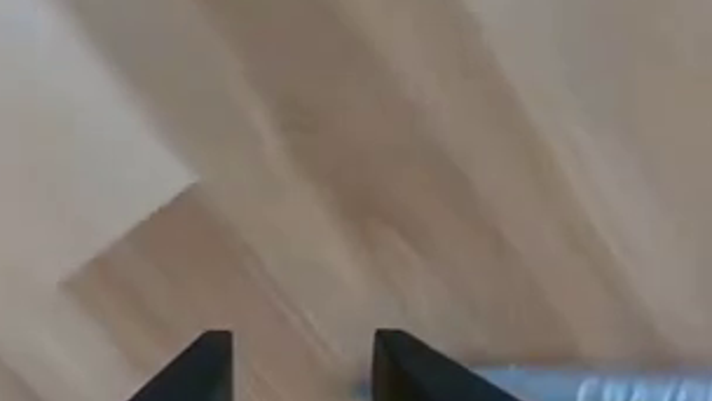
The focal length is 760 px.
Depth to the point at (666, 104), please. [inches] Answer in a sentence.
From where the picture was taken, the point at (666, 104) is about 5 in away.
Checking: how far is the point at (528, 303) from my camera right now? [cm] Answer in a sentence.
Seen from the camera, the point at (528, 303) lies at a depth of 14 cm.
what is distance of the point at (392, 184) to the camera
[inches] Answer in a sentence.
The point at (392, 184) sits 5 in from the camera.
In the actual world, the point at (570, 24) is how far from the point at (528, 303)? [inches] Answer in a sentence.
The straight-line distance between the point at (570, 24) and the point at (528, 303) is 2 in.
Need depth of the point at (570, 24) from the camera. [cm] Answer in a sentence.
Relative to the camera, the point at (570, 24) sits at a depth of 13 cm.
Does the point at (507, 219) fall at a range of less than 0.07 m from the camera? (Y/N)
N.
